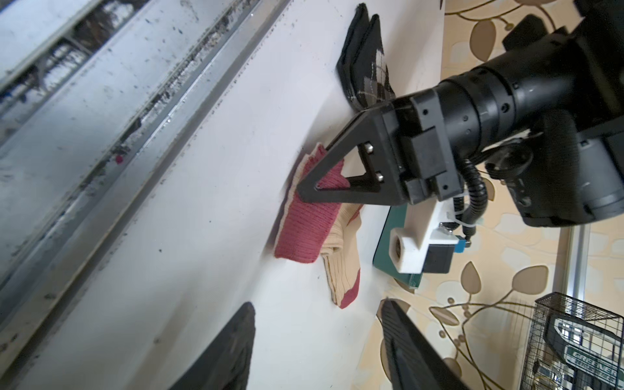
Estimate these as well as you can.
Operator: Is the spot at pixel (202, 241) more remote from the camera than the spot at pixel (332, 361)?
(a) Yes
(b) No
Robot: (b)
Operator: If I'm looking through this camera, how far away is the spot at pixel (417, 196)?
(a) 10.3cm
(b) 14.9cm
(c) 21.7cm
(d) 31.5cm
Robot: (b)
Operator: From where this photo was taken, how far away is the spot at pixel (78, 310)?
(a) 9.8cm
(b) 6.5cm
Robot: (a)
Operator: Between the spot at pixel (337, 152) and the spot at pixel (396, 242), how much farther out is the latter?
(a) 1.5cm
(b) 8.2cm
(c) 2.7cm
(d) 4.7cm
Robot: (d)
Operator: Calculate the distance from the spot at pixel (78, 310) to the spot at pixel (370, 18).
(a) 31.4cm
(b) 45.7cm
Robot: (a)
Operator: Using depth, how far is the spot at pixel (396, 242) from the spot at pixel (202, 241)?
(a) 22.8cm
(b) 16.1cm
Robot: (b)
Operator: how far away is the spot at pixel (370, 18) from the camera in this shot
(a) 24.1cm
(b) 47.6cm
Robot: (a)
